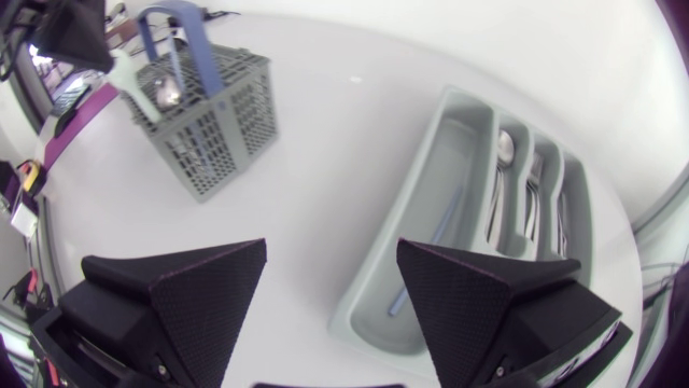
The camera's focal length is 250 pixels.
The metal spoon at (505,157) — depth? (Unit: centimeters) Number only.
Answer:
29.2
